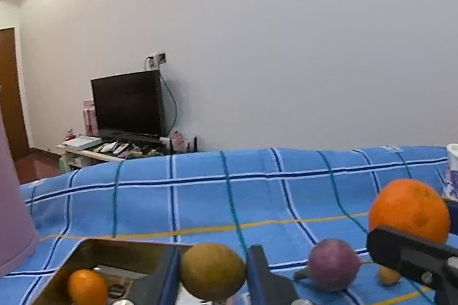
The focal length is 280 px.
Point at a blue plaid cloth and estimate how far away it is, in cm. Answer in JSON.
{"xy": [280, 200], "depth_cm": 38.0}
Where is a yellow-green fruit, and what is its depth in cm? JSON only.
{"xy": [211, 270], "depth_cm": 10.8}
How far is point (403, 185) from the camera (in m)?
0.117
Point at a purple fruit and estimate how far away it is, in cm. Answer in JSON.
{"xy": [334, 264], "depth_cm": 21.3}
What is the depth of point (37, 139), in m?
3.499
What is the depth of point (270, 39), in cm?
130.5
